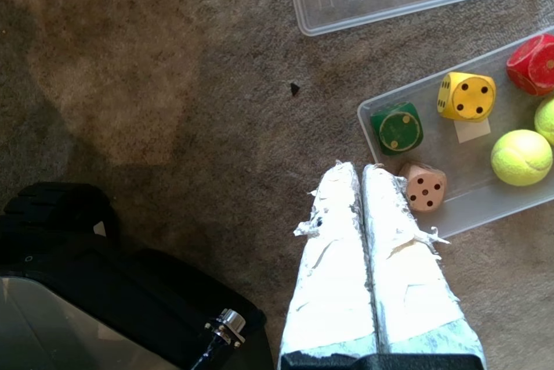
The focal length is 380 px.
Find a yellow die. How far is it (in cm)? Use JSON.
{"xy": [466, 101], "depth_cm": 41.3}
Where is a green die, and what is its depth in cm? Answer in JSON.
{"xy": [396, 122], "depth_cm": 42.2}
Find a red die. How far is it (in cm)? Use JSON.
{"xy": [540, 62], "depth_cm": 40.1}
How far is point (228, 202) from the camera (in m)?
0.52
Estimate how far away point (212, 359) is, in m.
0.33
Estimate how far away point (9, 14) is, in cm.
45.0
